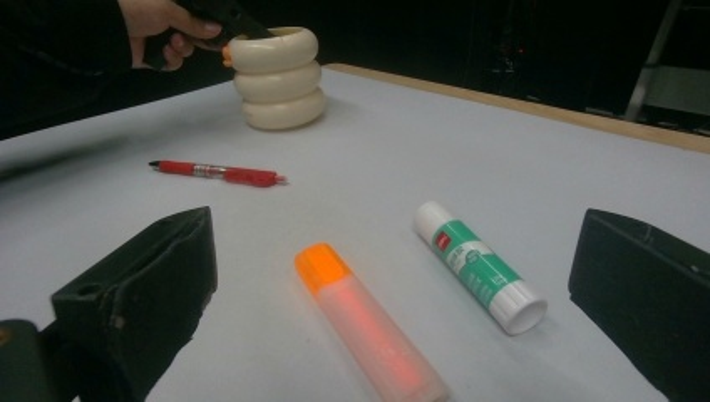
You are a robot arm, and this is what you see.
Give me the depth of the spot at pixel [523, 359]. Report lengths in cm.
17.7 cm
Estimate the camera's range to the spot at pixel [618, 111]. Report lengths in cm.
145.9 cm
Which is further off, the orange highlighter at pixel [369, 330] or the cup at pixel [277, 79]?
the cup
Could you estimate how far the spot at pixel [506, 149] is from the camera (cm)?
35.7 cm
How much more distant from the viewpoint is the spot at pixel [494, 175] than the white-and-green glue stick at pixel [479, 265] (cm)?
12.1 cm
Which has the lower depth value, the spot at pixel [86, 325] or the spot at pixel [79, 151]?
the spot at pixel [86, 325]
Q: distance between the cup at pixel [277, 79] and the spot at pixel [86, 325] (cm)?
37.2 cm
